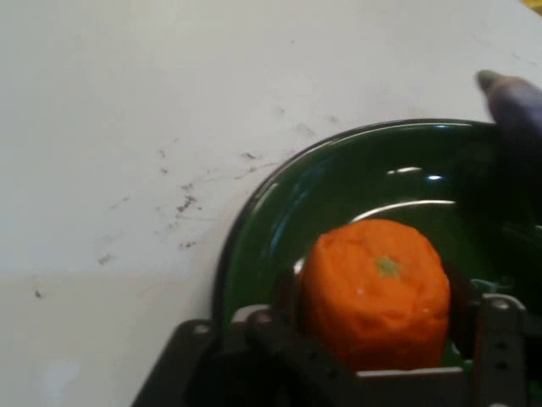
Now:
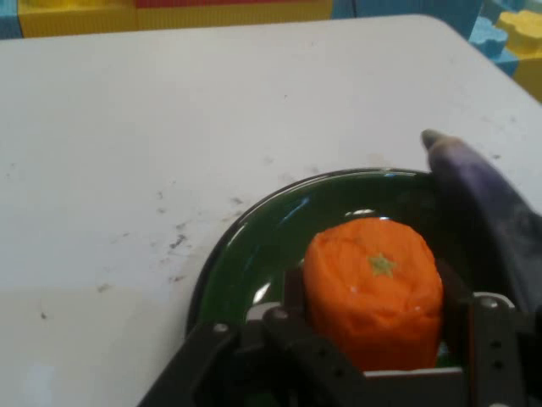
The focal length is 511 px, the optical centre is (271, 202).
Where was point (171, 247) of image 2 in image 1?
[179, 210]
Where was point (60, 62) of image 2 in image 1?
[38, 16]
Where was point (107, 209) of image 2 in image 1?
[103, 173]
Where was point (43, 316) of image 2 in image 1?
[38, 295]
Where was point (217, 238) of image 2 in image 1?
[230, 198]
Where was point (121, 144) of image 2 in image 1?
[113, 101]
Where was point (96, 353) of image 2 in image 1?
[101, 334]
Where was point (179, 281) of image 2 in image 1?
[192, 248]
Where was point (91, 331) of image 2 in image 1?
[95, 309]
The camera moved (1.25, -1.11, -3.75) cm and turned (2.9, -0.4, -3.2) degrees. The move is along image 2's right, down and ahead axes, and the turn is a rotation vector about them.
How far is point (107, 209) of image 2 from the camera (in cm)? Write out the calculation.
In image 1: (103, 173)
Lens distortion: small
With the camera's turn undone = (103, 173) rotated by (-2.9, 0.4, 3.2) degrees = (108, 190)
Shift in y = 190 − 209 = -19 px
Pixels from centre = 190 − 202 = -12 px
Depth = (focal length × move down − pixels from centre × move ahead) ÷ shift = (511 × (-1.11) − (-12) × (-3.75)) ÷ (-19) = (-567.21 − 45) ÷ (-19) = -612.21 ÷ (-19) = 32.2 cm
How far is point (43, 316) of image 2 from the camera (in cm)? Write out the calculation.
In image 1: (38, 295)
Lens distortion: small
With the camera's turn undone = (38, 295) rotated by (-2.9, 0.4, 3.2) degrees = (34, 308)
Shift in x = 34 − 43 = -9 px, too small to triangulate
Depth by eye ≈ 25.8 cm
